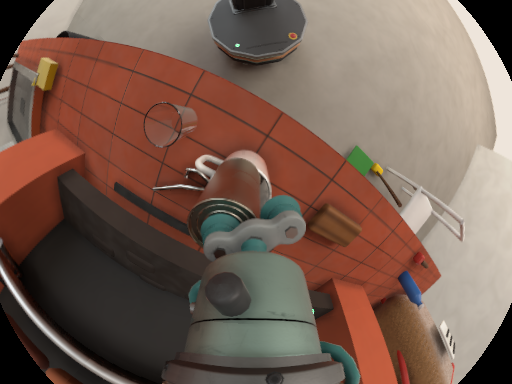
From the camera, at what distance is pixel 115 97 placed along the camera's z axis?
0.24 m

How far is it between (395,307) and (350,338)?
575 millimetres

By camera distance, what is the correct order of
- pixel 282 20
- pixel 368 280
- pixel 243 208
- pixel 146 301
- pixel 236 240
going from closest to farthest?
pixel 236 240, pixel 243 208, pixel 146 301, pixel 368 280, pixel 282 20

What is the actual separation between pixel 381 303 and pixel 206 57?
1.92 meters

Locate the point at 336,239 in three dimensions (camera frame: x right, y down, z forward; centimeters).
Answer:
(19.4, 11.4, 36.2)

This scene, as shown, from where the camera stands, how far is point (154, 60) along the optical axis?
0.696 ft

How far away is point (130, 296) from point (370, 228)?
0.65 metres

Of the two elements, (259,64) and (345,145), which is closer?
(259,64)

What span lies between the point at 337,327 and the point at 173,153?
24.54 inches

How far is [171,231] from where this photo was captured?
39.0 centimetres

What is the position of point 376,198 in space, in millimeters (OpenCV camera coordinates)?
(300, 16, 344)

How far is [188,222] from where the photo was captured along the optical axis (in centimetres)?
12.7

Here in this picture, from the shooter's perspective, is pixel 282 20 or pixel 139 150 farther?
pixel 282 20

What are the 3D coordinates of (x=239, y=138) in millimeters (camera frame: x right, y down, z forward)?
(-30, -96, 290)

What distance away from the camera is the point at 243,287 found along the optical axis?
4.1 centimetres

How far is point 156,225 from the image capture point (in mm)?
383

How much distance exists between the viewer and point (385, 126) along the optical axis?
3.413 ft

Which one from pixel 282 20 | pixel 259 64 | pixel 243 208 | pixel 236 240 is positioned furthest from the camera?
pixel 259 64

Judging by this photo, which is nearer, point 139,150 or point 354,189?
point 139,150

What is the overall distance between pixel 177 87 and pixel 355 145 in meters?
1.30

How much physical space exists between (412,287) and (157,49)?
213.2 cm

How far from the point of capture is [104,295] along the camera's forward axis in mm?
222

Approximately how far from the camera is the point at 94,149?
28.5 centimetres
